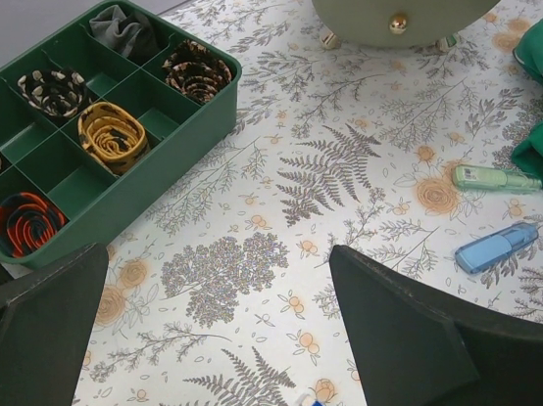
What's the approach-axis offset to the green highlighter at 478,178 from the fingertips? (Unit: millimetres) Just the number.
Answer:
200
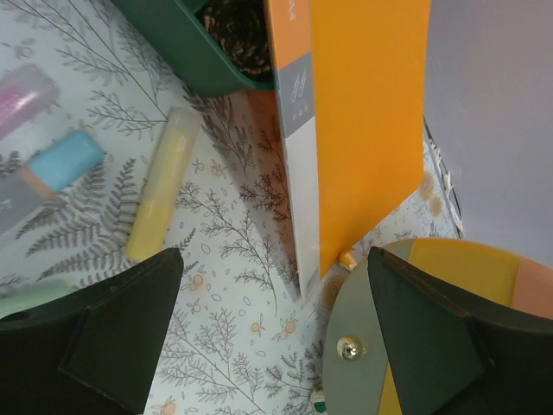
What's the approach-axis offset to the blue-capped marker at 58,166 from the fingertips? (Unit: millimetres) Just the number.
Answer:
72
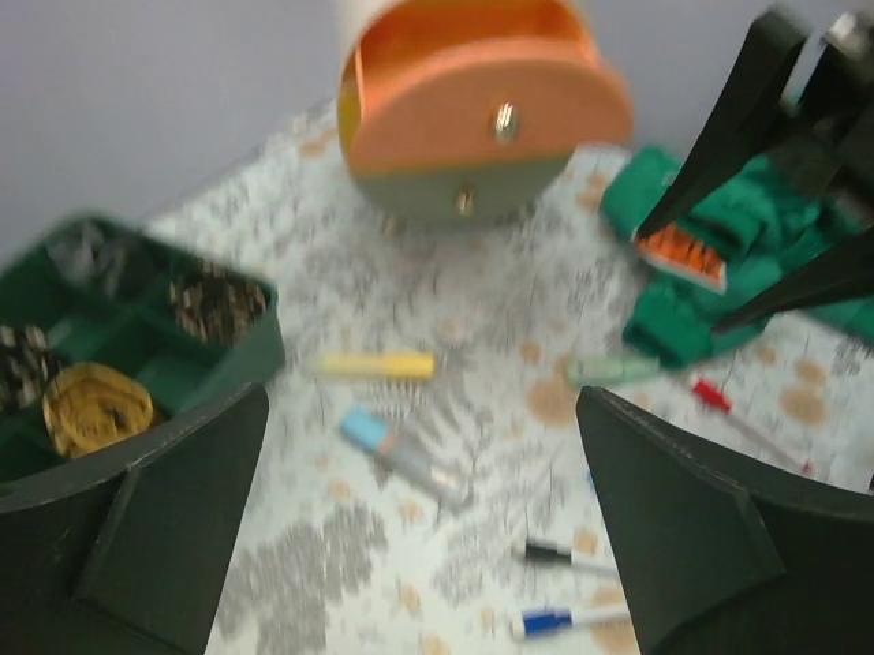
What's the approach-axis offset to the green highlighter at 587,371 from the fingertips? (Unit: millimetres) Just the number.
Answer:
192
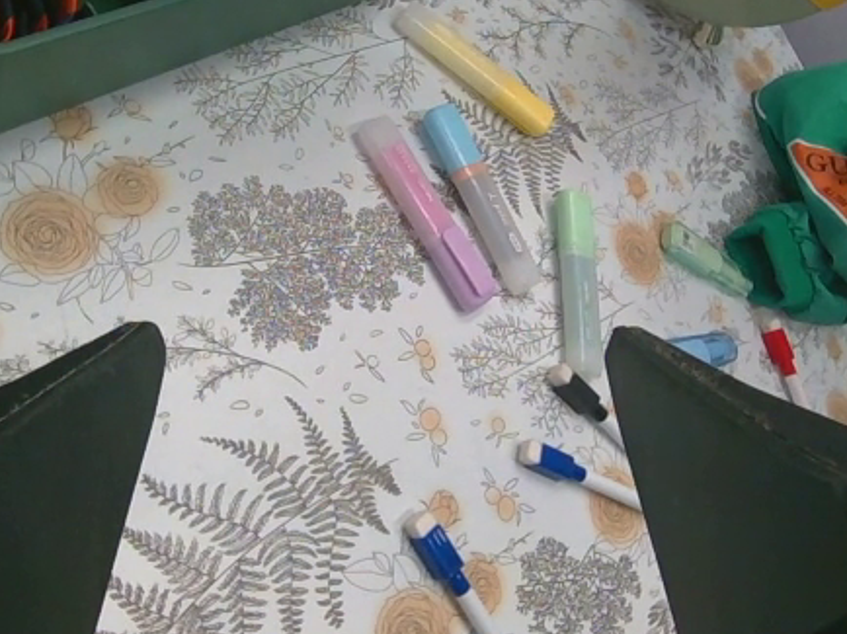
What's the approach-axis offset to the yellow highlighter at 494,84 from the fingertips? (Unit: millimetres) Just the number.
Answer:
305
